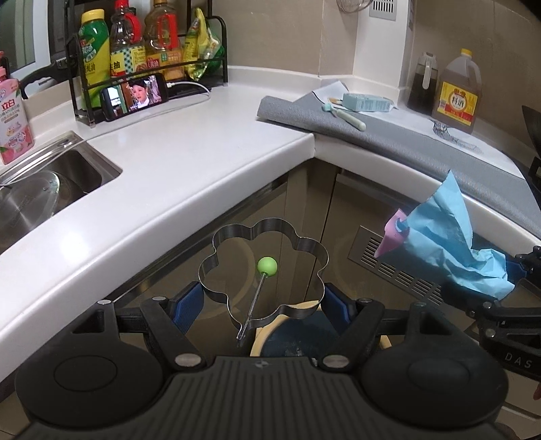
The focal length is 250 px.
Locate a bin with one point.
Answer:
(287, 334)

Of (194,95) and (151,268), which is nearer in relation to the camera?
(151,268)

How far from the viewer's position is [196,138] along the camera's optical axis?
331 millimetres

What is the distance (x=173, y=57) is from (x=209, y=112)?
241 millimetres

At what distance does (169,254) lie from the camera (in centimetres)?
23.9

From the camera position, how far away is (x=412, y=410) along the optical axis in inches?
1.42

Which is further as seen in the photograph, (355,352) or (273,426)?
(355,352)

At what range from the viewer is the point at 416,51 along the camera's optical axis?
0.562m

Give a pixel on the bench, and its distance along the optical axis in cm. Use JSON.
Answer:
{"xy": [176, 162], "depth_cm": 27.6}

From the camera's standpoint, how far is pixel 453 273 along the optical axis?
13.9cm

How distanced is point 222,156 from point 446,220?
0.787ft

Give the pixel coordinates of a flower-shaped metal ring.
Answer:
(263,267)

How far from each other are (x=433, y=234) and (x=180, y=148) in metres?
0.298

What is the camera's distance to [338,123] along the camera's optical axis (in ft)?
1.042

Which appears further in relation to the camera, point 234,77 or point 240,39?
point 234,77

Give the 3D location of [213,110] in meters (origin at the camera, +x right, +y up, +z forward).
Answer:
(-0.098, 0.222, 0.446)

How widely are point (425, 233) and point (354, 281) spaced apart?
1.208ft

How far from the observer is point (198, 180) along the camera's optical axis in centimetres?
24.5

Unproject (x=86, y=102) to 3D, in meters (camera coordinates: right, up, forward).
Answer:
(-0.372, 0.259, 0.382)

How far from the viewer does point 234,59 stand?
61.5cm
